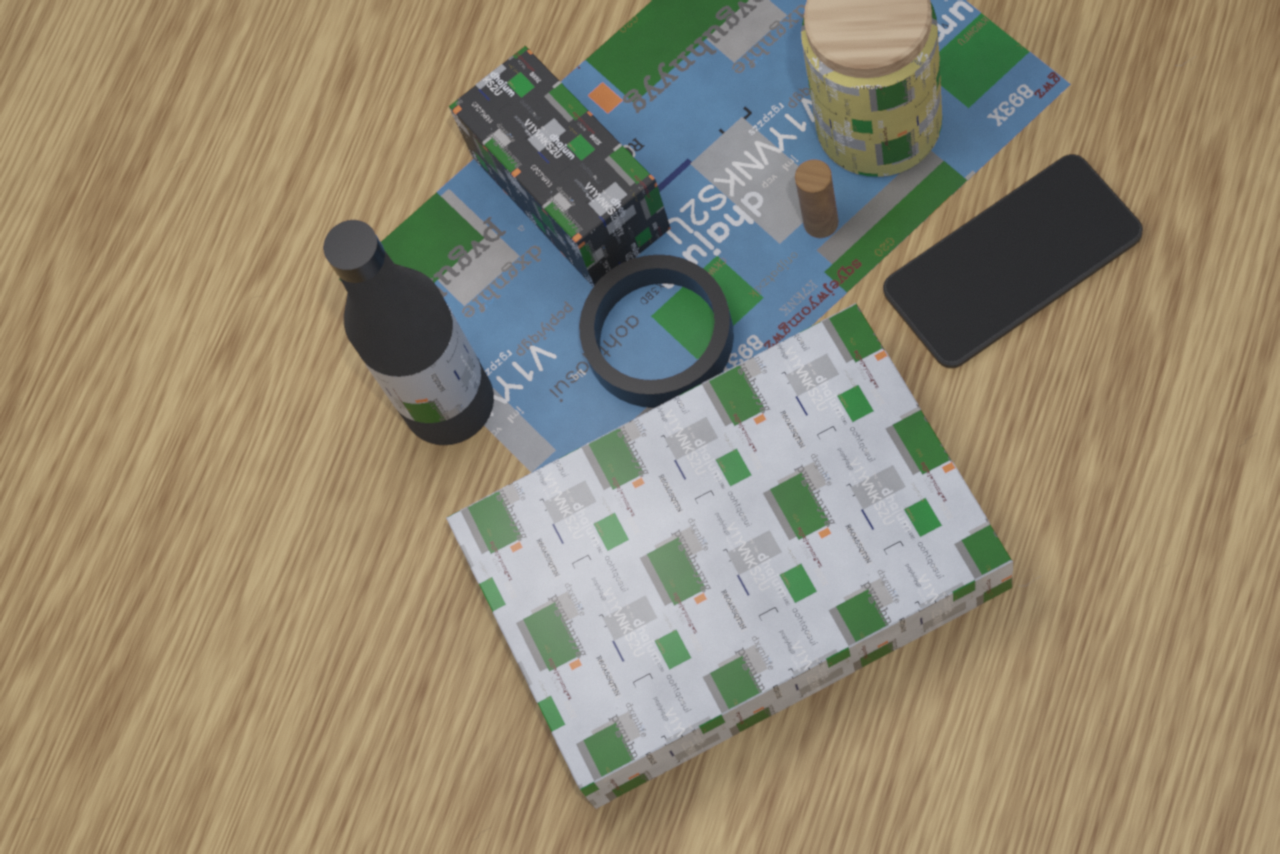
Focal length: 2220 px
Question: Distance between the jar @ 874,81 and the bottle @ 409,339 please
Round it.
Answer: 0.3 m

Question: Kindly provide the distance between the spot at pixel 418,343 and the box @ 729,554. Round it.
Answer: 0.2 m

Question: Estimate the camera's range to the spot at pixel 588,334.
1: 2.3 m
2: 1.4 m
Answer: 2

Question: At what distance from the camera does the bottle @ 409,339 appear?
1: 1.3 m
2: 0.7 m
Answer: 1

Question: How far does the camera sit from the box @ 729,554?
1: 1.3 m
2: 2.6 m
3: 0.6 m
4: 5.2 m
Answer: 1

